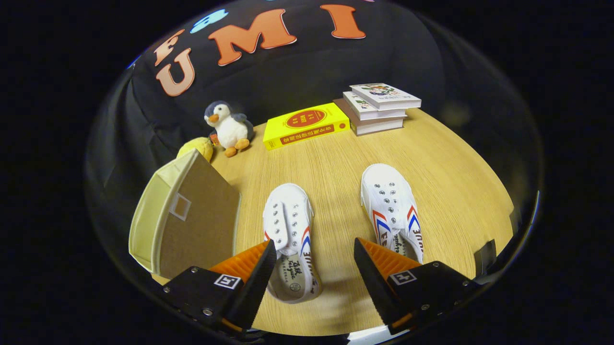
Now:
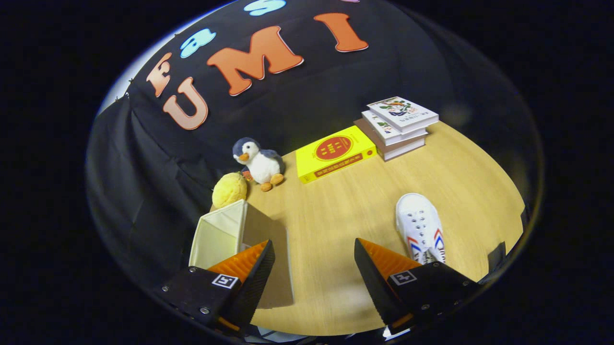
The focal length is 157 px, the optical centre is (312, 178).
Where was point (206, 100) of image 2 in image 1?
[195, 68]
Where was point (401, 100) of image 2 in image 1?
[386, 86]
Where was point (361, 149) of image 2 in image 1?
[334, 120]
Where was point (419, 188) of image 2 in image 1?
[390, 163]
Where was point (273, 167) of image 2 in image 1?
[240, 132]
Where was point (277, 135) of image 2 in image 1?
[253, 107]
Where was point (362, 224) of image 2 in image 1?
[321, 194]
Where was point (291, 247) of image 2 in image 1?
[240, 213]
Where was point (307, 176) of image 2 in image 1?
[272, 141]
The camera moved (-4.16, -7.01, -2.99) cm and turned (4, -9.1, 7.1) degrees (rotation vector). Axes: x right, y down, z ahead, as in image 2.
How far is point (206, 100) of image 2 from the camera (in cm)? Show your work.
Match in image 1: (195, 68)
Lens distortion: too large to triangulate
Estimated depth ≈ 54.8 cm
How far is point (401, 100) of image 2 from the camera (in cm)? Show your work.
Match in image 1: (386, 86)
Lens distortion: too large to triangulate
Estimated depth ≈ 49.6 cm
